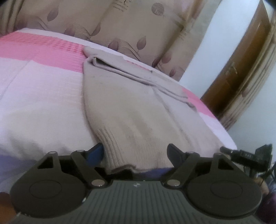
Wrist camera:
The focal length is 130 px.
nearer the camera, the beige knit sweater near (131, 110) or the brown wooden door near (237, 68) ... beige knit sweater
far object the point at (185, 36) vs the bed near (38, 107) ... point at (185, 36)
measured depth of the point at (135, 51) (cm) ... 65.6
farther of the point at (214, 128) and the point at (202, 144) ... point at (214, 128)
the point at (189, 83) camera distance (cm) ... 95.0
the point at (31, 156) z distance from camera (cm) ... 9.4
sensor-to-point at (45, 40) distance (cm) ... 31.9
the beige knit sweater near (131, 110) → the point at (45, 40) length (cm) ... 42.8
